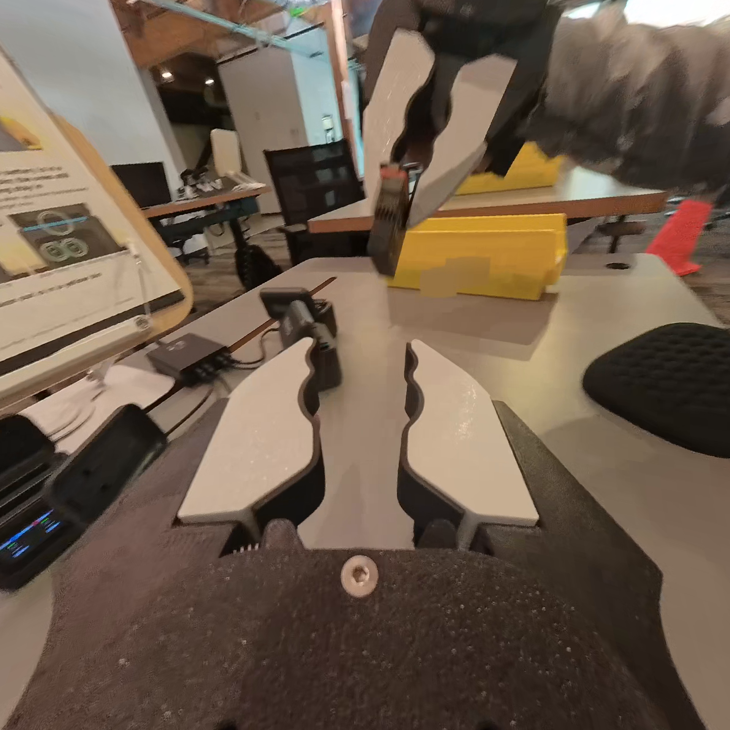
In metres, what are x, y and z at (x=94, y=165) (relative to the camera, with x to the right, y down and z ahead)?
(-0.272, -0.201, 0.308)

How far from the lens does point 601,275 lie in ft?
1.658

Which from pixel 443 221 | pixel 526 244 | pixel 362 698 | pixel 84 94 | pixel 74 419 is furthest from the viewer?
pixel 84 94

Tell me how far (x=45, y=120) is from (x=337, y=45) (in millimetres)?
5738

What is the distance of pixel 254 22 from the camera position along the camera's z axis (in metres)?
4.588

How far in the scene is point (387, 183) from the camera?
147mm

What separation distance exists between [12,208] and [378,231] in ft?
1.084

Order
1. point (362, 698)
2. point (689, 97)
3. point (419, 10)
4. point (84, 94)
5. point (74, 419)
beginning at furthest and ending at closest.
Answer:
1. point (84, 94)
2. point (74, 419)
3. point (689, 97)
4. point (419, 10)
5. point (362, 698)

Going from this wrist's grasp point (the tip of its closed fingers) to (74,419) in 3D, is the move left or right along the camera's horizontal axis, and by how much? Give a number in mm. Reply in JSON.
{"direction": "left", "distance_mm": 329}

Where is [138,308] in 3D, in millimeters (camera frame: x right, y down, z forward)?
(-228, -56, 308)

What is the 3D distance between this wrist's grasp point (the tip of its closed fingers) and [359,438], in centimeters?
15.7

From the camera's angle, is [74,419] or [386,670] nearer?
[386,670]

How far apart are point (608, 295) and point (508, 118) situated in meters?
0.405

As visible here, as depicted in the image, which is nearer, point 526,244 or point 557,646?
point 557,646

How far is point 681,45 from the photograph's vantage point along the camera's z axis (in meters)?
0.210

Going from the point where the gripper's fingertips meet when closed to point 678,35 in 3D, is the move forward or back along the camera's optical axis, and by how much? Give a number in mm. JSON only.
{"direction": "forward", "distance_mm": 67}

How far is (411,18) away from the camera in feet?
0.525

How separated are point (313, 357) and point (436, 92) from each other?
19.2 centimetres

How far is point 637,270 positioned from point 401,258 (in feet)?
1.267

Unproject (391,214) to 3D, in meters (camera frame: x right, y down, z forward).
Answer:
(0.013, -0.073, 0.149)

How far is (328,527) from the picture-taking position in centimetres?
21.5

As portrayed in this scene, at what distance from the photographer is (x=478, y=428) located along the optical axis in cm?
8.3

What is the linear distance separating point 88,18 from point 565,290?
18.704 ft

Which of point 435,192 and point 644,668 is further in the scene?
point 435,192

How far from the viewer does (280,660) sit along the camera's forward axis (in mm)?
40

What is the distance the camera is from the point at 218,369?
1.358 ft

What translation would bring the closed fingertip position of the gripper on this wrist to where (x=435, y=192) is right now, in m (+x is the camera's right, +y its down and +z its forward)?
(0.039, -0.083, 0.021)
